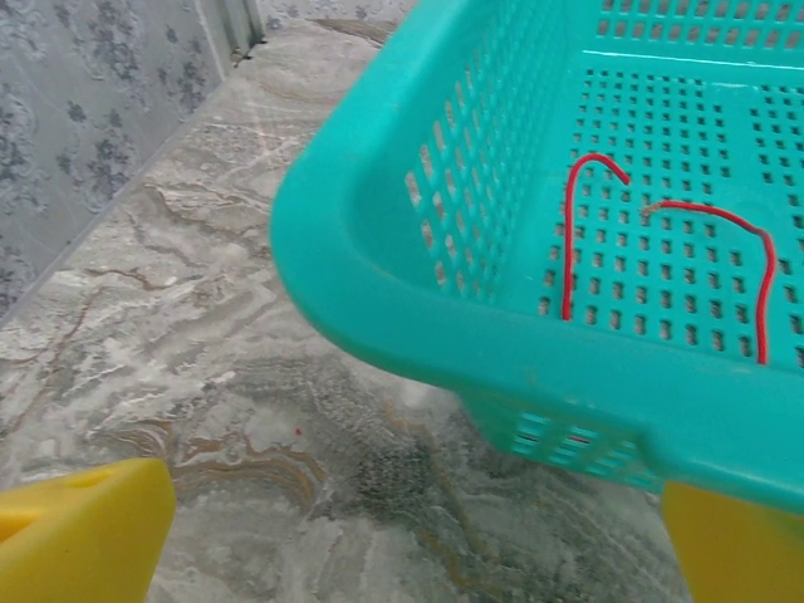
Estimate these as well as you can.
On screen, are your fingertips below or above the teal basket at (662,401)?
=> The fingertips appear below the teal basket at (662,401) in the camera image.
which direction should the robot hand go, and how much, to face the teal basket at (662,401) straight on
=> Move 0.034 m to the right and 0.030 m up to align with the teal basket.
